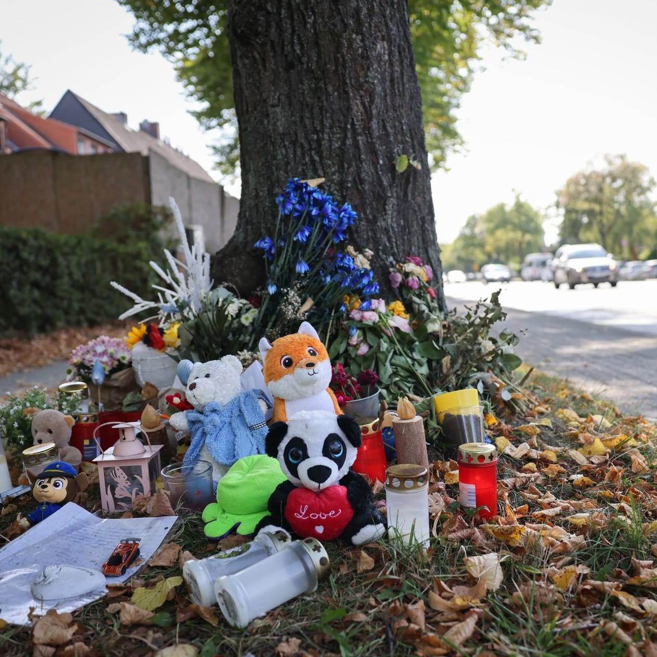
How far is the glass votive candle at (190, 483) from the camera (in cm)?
246.1
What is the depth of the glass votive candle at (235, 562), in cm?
186.9
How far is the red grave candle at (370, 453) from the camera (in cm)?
259.4
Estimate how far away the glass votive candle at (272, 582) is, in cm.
177.4
